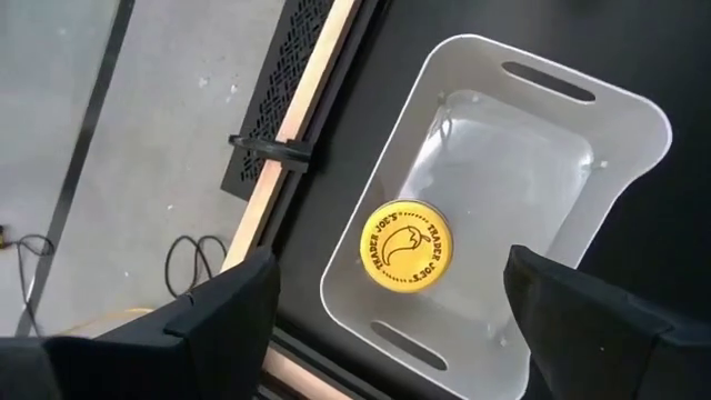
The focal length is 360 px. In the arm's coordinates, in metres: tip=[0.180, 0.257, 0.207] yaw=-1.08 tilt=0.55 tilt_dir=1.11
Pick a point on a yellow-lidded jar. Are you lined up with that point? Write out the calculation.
Yellow-lidded jar: at (406, 245)
Going straight down, the gripper lands at: (430, 257)
Gap right in the picture ≈ -0.012 m
Gap up in the picture ≈ 0.007 m
Picture right, in the arm's axes = (cos(yaw), sin(yaw)) = (cos(-1.08), sin(-1.08)) = (0.471, -0.882)
Picture up, in the arm's axes = (-sin(yaw), cos(yaw)) = (0.882, 0.471)
Move = gap right × picture right + gap up × picture up = -0.012 × (0.471, -0.882) + 0.007 × (0.882, 0.471) = (0.001, 0.014) m
New position = tip + move = (0.180, 0.257) + (0.001, 0.014) = (0.181, 0.271) m
Length of the move = √(0.001² + 0.014²) = 0.014 m
Lined up (within 0.02 m)? 0.014 < 0.02, so yes
